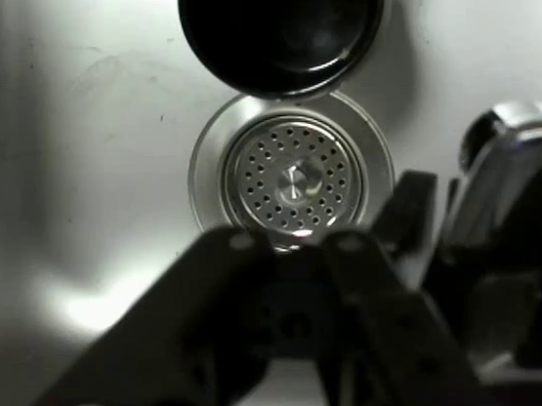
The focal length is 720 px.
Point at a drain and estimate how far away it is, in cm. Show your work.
Pixel: (289, 174)
Opposite edges: (190, 175), (392, 167)
Size in the image = √((392 - 190)² + (175 - 167)²) = 202 px
Physical size ≈ 12.4 cm
Depth = focal length · physical size / size in the image = 720 · 12.4 / 202 = 44.2 cm
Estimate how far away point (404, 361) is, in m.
0.090
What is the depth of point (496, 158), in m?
0.131
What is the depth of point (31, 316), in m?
0.440
